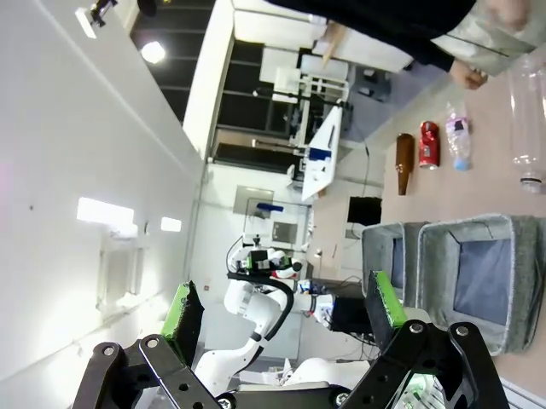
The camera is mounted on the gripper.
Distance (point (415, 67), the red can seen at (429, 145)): 7.4 feet
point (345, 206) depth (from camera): 6.7 feet
